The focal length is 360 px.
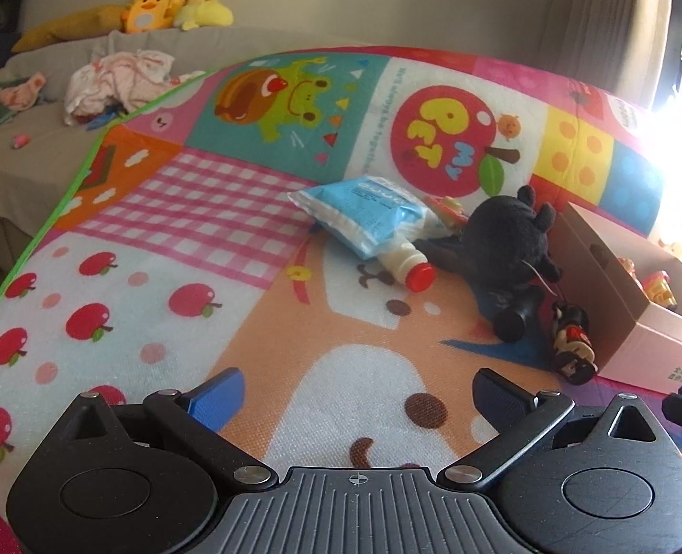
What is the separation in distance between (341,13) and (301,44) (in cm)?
25.4

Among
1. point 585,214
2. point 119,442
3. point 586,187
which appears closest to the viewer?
point 119,442

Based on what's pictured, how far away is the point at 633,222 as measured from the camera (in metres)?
0.338

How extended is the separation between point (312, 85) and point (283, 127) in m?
0.063

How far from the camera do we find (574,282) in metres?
0.272

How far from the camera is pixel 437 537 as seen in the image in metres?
0.044

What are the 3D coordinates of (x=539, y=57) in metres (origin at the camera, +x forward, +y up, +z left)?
(0.874, 0.727, -0.639)

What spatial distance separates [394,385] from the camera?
177 mm

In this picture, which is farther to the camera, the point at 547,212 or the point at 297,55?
the point at 297,55

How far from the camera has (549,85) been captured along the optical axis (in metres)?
0.351

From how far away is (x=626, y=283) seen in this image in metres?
0.197

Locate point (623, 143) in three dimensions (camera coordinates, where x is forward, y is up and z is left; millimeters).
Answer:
(325, 173, -355)

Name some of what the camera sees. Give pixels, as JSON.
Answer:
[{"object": "beige sofa", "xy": [30, 126]}]

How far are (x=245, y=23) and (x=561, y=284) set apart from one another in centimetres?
127.4

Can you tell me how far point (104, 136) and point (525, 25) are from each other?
122.9 cm

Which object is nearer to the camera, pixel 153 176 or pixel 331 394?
pixel 331 394

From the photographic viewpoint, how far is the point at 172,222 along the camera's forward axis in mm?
272

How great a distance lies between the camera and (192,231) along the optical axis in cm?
26.2
